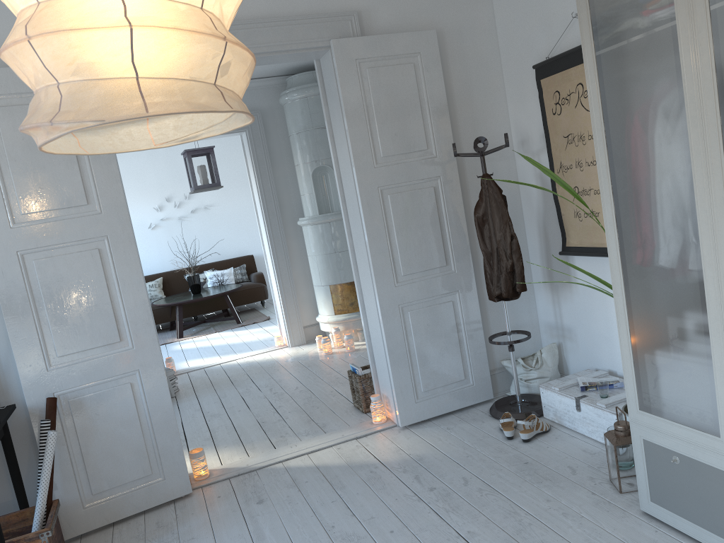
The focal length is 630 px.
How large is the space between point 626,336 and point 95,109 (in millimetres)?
2161

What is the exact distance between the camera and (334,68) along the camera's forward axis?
365cm

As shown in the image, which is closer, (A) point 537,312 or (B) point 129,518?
(B) point 129,518

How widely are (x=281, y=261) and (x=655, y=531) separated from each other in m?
4.83

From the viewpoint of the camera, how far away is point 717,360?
6.67 ft

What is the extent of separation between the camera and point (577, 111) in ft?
11.2

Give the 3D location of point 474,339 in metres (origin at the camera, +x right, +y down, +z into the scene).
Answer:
(0.72, 0.36, 3.99)

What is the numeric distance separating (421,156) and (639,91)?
2.00 m

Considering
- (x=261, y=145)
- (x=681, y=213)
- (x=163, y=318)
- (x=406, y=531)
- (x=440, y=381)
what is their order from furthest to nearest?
1. (x=163, y=318)
2. (x=261, y=145)
3. (x=681, y=213)
4. (x=440, y=381)
5. (x=406, y=531)

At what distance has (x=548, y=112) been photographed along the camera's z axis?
363cm

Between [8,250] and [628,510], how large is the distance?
3.02 meters

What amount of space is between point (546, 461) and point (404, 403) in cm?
100

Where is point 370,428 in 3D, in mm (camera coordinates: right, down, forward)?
(56, 917, 3961)

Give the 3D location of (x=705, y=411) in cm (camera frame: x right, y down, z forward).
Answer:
(225, 84, 410)

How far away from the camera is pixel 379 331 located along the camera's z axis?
3891 mm

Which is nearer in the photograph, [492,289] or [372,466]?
[372,466]

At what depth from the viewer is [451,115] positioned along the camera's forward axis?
3.92 m

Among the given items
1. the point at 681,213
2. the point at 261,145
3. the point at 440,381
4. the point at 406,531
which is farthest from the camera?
the point at 261,145

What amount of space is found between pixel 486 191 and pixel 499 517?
1.77 m

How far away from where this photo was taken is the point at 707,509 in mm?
2211

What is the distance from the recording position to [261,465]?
3.69m

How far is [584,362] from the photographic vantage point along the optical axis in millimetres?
3882

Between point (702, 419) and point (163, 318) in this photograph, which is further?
point (163, 318)
